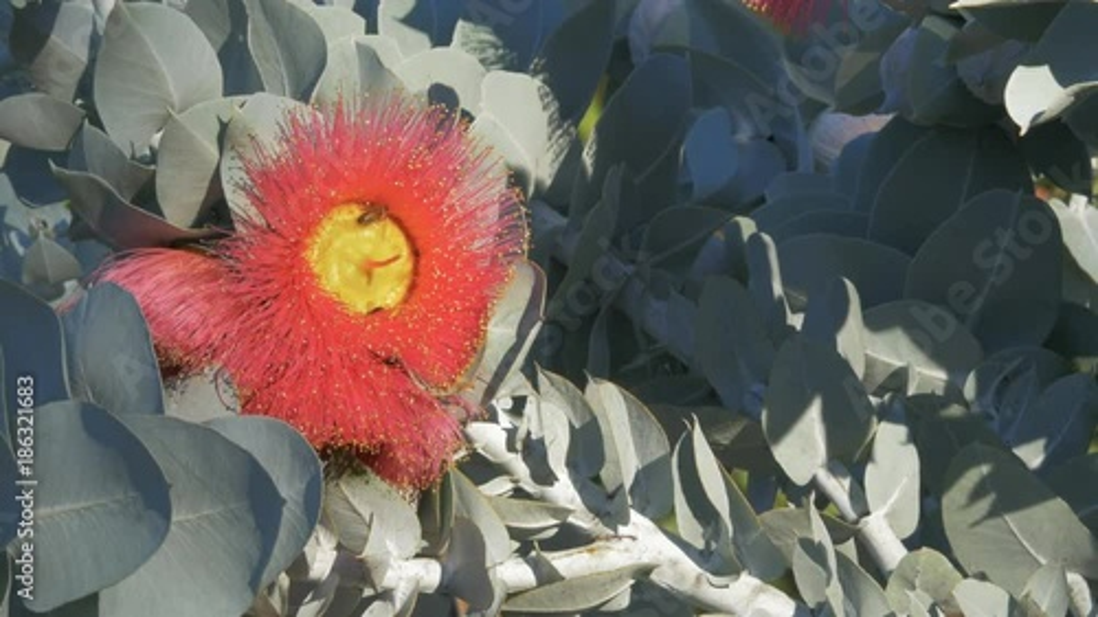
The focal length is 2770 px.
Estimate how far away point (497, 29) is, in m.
0.746
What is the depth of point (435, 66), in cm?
70.5
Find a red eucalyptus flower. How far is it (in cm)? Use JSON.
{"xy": [350, 282], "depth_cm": 63.7}
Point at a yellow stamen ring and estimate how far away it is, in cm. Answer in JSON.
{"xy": [363, 257], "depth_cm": 63.7}
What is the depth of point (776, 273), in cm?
70.1
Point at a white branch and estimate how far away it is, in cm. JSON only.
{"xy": [664, 330], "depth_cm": 74.0}
